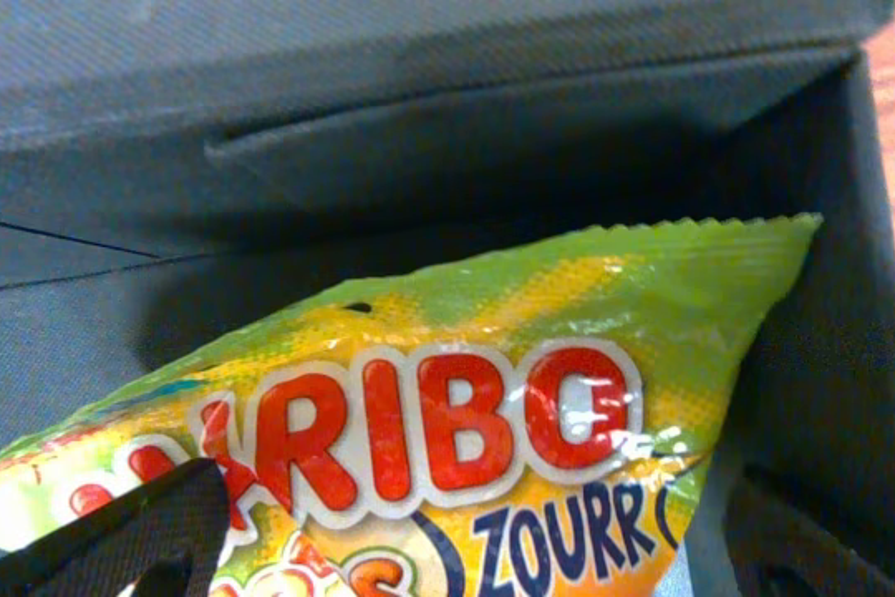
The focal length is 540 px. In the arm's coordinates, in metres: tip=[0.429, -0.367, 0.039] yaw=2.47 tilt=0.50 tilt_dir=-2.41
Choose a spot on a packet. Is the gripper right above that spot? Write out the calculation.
Packet: at (456, 422)
Spot straight below the gripper: (467, 489)
Error right in the image ≈ -0.003 m
Error up in the image ≈ 0.015 m
Image right, in the arm's axes = (cos(yaw), sin(yaw)) = (cos(2.47), sin(2.47)) = (-0.783, 0.622)
Image up, in the arm's axes = (-sin(yaw), cos(yaw)) = (-0.622, -0.783)
Move = error right · image right + error up · image up = -0.003 · (-0.783, 0.622) + 0.015 · (-0.622, -0.783) = (-0.007, -0.014) m
New position = tip + move = (0.429, -0.367) + (-0.007, -0.014) = (0.422, -0.381) m
Distance to move = √((-0.007)² + (-0.014)²) = 0.016 m
Lined up (within 0.02 m)? 0.016 < 0.02, so yes
